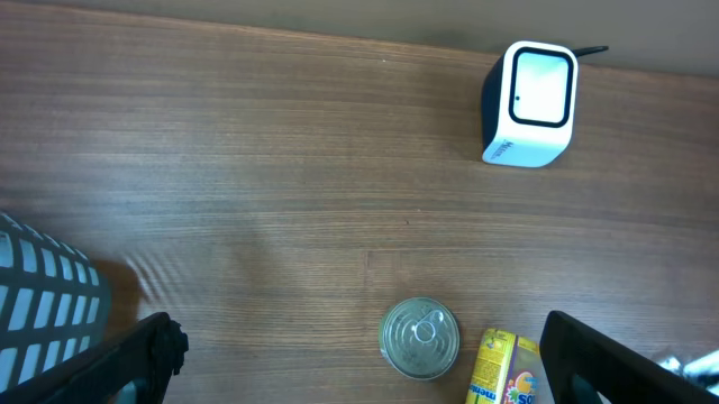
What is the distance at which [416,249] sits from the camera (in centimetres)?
40.7

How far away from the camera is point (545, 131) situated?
40.0 centimetres

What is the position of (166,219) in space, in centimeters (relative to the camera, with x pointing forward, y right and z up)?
(38.2, -20.3, -1.7)

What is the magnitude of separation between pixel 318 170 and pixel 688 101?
0.545 m

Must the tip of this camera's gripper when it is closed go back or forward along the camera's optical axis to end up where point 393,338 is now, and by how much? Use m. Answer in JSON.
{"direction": "forward", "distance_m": 0.253}

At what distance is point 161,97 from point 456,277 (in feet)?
1.303

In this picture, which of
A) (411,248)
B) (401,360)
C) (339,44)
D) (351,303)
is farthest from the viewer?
(339,44)

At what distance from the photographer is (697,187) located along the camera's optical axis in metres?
0.481

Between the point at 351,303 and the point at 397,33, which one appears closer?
the point at 351,303

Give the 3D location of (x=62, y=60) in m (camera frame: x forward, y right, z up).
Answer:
(0.419, -0.346, 0.167)

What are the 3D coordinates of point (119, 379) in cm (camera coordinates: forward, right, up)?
(7.4, -4.9, -3.6)

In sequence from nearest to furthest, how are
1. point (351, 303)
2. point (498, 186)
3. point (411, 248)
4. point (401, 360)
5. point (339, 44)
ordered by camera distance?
point (401, 360) < point (351, 303) < point (411, 248) < point (498, 186) < point (339, 44)

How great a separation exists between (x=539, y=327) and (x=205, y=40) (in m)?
0.520

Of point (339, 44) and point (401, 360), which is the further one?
point (339, 44)

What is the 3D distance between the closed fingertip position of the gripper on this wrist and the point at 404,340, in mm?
275

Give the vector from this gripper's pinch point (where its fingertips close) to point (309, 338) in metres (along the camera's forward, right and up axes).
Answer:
(0.271, -0.050, -0.103)

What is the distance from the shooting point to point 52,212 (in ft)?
1.212

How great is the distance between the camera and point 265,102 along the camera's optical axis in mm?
436

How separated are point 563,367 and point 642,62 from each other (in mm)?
618

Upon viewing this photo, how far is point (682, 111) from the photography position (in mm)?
517

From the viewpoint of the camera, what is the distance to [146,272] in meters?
0.365

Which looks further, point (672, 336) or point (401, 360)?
point (672, 336)

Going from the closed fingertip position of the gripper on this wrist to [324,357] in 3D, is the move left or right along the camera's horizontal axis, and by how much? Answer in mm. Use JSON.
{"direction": "left", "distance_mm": 35}

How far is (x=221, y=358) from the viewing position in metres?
0.351

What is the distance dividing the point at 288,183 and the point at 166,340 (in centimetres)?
32.6

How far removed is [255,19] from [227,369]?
1.358ft

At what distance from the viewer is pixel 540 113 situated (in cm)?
39.9
